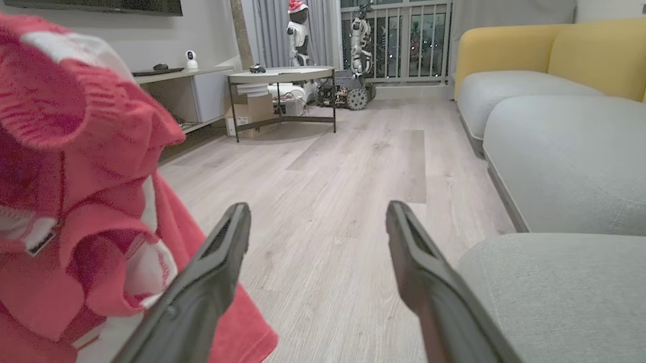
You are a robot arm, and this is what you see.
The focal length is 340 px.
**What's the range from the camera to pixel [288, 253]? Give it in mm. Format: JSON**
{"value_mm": 1092}

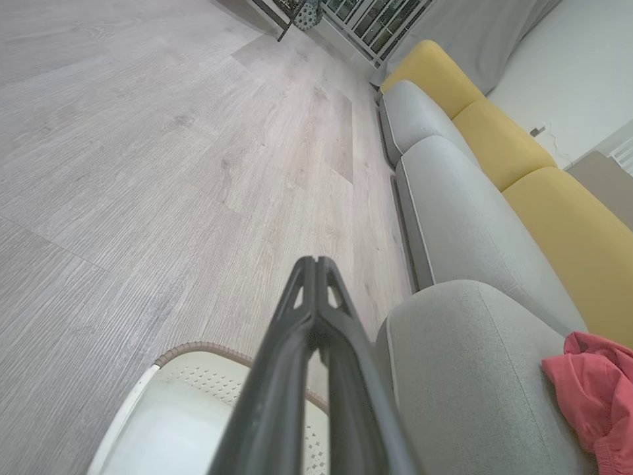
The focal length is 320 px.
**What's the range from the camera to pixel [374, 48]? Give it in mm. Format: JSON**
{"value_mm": 3508}

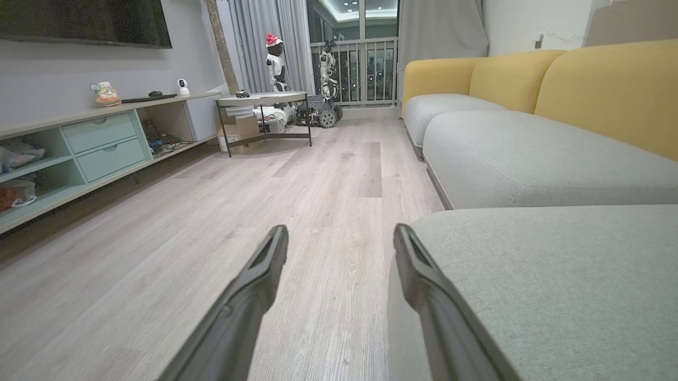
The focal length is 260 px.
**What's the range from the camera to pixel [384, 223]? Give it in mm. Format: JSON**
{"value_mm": 1128}

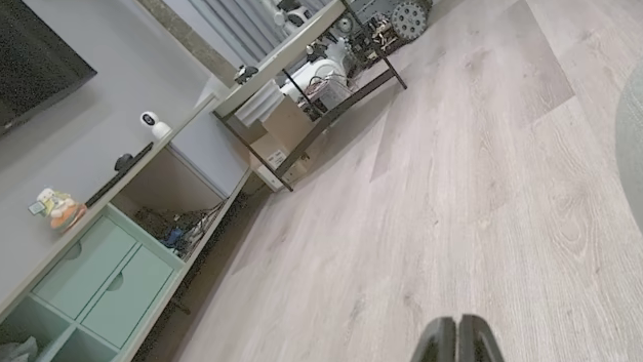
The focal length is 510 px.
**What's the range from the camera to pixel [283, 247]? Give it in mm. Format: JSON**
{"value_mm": 1950}

